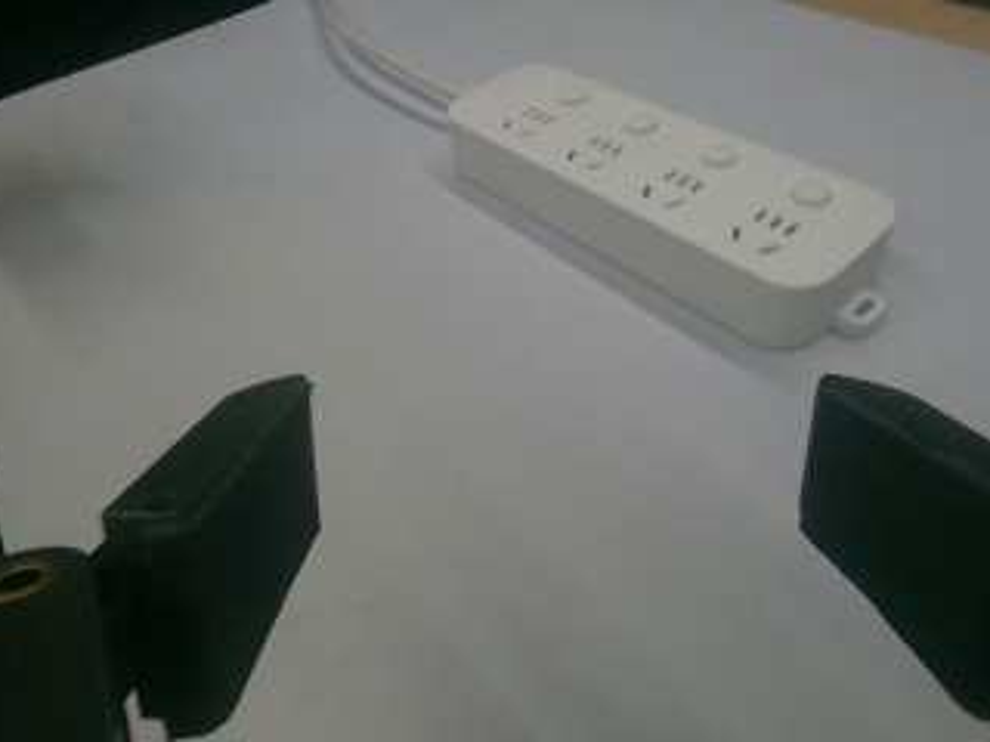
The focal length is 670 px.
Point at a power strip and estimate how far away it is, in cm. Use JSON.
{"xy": [744, 227], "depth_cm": 24.1}
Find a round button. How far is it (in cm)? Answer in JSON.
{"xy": [812, 193], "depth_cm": 24.4}
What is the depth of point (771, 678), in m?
0.17
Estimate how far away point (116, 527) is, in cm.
6.4
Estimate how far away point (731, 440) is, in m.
0.22
